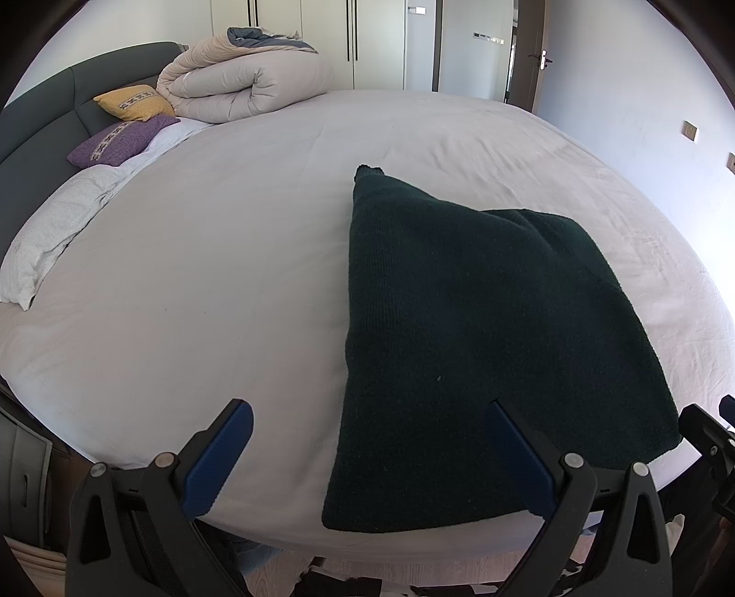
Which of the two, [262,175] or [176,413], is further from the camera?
[262,175]

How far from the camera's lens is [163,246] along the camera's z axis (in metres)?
0.308

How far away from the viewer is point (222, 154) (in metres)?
0.521

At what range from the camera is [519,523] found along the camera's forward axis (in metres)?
0.115

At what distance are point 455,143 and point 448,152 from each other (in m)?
0.063

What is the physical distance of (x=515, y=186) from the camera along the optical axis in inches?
14.39

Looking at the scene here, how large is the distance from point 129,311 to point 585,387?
0.430 meters

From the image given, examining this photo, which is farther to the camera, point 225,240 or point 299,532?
point 225,240

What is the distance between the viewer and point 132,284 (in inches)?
10.50

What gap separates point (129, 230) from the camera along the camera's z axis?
362 mm

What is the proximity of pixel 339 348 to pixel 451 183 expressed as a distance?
0.297 metres

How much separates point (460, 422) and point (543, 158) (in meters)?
0.621

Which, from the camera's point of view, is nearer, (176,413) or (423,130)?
(176,413)

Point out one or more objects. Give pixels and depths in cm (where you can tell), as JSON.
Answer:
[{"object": "purple cushion", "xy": [120, 140]}, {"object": "yellow cushion", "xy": [133, 102]}, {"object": "rectangle", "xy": [483, 331], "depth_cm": 17.3}, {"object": "white bed sheet", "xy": [207, 257], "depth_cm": 28.0}, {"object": "rolled beige duvet", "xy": [244, 83], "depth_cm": 78.1}]

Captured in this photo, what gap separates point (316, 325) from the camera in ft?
0.730

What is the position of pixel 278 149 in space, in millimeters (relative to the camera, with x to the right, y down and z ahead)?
(-176, -324, 483)

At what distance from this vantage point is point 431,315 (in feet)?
0.596

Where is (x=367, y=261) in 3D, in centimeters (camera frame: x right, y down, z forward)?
(0.1, -3.8, 21.7)
